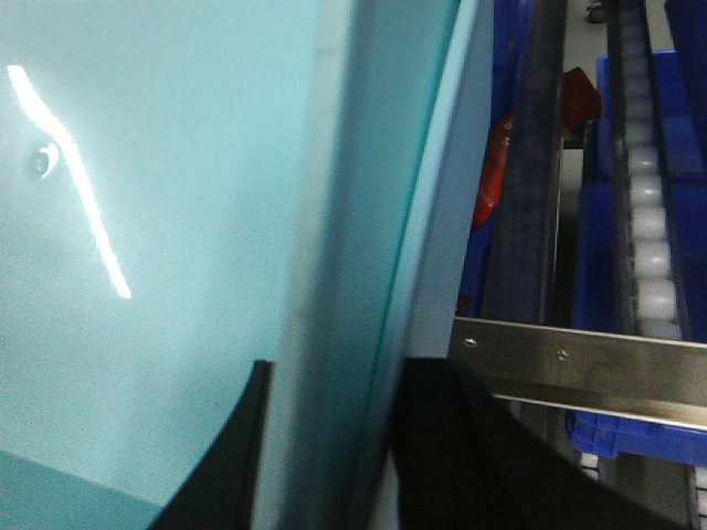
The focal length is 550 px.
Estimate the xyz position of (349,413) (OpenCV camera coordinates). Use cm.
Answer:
(-0.1, 2.6, 8.6)

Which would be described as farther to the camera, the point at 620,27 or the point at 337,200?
the point at 620,27

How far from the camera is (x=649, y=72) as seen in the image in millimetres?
539

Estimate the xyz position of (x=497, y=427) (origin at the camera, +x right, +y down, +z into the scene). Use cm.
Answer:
(2.2, 2.8, 8.4)

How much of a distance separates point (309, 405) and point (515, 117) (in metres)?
0.453

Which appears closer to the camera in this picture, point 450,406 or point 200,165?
point 450,406

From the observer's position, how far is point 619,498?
6.8cm

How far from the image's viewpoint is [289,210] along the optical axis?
175 millimetres

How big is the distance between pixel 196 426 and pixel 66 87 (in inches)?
5.35

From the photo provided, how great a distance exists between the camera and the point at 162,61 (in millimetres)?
193

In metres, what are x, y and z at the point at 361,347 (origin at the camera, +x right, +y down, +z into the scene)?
(0.001, 0.016, 0.088)

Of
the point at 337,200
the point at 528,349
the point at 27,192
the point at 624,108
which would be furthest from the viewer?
the point at 624,108

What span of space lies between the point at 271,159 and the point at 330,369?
114 millimetres

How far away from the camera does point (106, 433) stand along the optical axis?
0.664 ft

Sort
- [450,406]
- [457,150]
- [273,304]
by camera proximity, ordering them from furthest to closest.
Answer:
[273,304]
[457,150]
[450,406]

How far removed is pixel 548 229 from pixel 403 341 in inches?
12.91

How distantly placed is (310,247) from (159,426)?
149 mm

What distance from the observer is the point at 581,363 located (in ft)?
1.112

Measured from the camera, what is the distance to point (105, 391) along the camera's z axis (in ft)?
0.669

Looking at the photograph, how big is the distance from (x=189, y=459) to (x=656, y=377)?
0.275m

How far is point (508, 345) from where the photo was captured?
34.3cm

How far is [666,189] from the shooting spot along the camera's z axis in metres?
0.432
